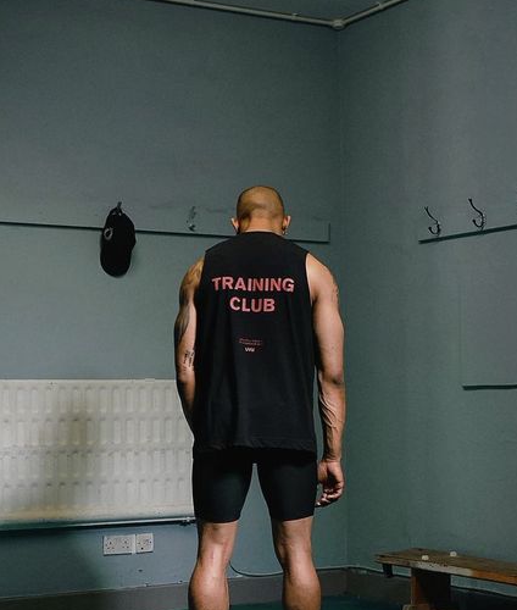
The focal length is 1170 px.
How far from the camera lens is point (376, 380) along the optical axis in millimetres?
6179

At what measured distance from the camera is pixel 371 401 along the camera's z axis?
6200mm

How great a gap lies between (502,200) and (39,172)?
220 cm

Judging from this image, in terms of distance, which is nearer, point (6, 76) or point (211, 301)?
point (211, 301)

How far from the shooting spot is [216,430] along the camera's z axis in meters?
3.71

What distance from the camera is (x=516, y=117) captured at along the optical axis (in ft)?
17.8

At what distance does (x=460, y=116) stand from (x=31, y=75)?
6.84 feet

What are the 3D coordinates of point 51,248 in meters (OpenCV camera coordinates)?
(-1.00, -0.27, 5.69)

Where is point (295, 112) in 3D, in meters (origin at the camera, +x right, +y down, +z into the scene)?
(0.20, -1.04, 6.42)

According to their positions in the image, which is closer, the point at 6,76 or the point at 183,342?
the point at 183,342

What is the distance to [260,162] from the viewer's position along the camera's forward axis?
6.29 metres

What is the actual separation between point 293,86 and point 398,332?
147 cm

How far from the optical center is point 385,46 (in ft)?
20.4

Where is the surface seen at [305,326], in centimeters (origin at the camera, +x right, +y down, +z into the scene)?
(15, 7, 382)

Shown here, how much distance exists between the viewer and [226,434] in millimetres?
3696

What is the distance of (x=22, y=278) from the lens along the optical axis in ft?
18.4

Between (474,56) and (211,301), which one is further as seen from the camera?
(474,56)

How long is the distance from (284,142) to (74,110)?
1186 mm

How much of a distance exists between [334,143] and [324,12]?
69 centimetres

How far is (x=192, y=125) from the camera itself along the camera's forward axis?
6117 mm

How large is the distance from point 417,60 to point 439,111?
323 mm
